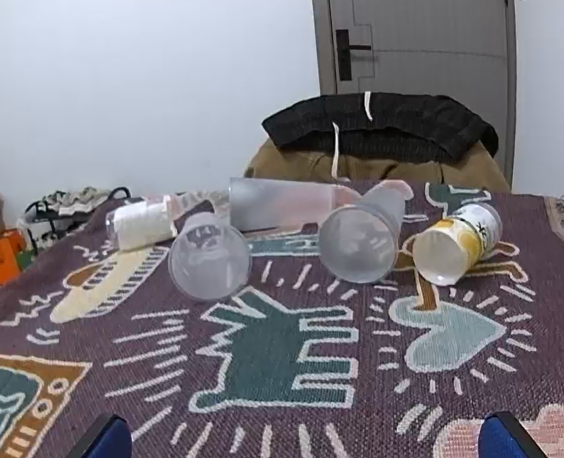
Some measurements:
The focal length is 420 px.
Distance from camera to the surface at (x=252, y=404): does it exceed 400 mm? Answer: No.
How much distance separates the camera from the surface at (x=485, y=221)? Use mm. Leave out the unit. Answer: 439
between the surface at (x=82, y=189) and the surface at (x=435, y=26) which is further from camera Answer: surface at (x=82, y=189)
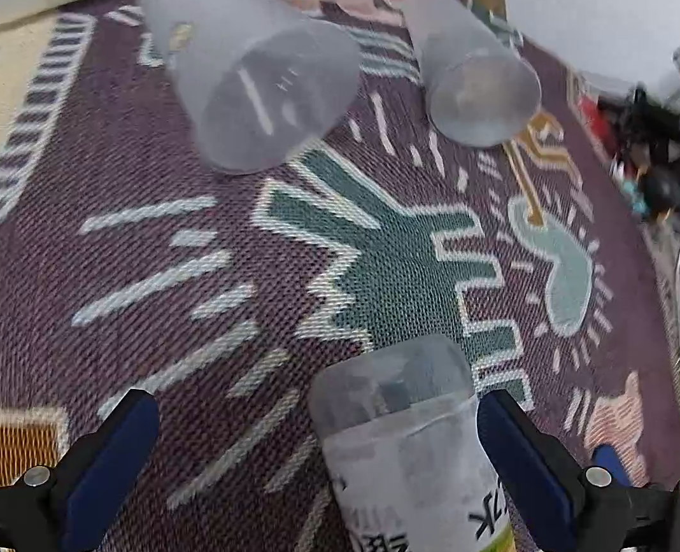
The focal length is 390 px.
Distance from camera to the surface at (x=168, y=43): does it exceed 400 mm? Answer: No.
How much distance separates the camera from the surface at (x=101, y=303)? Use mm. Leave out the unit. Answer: 142
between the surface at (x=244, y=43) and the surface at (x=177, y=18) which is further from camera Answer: surface at (x=177, y=18)
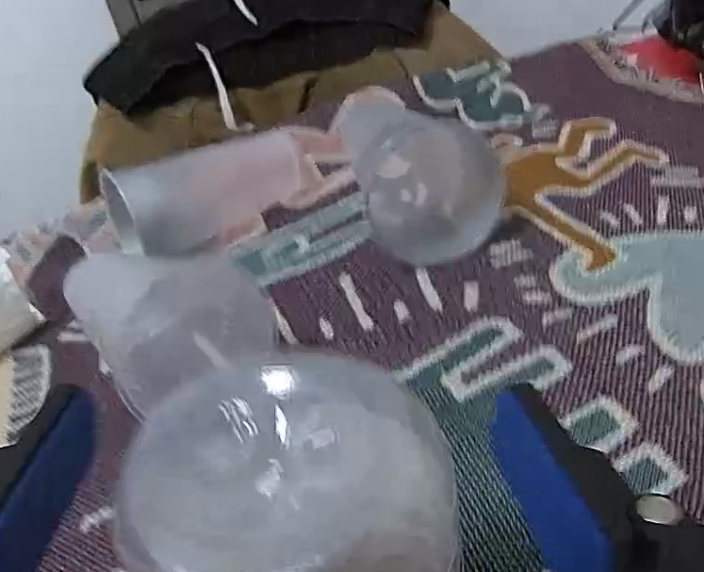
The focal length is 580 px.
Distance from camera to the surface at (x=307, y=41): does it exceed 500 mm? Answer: Yes.
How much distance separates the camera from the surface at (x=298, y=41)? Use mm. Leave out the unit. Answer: 693
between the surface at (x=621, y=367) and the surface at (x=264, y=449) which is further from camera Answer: surface at (x=621, y=367)
